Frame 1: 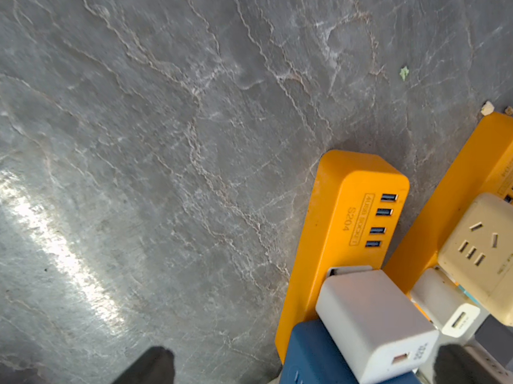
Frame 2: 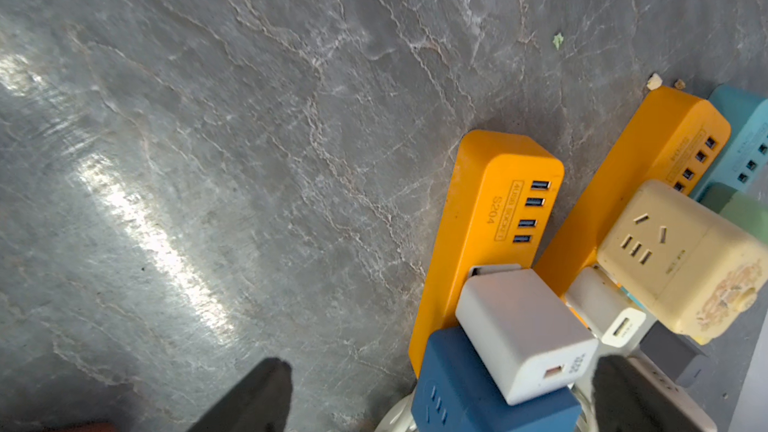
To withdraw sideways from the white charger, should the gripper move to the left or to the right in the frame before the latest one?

left

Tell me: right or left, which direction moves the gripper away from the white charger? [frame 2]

left

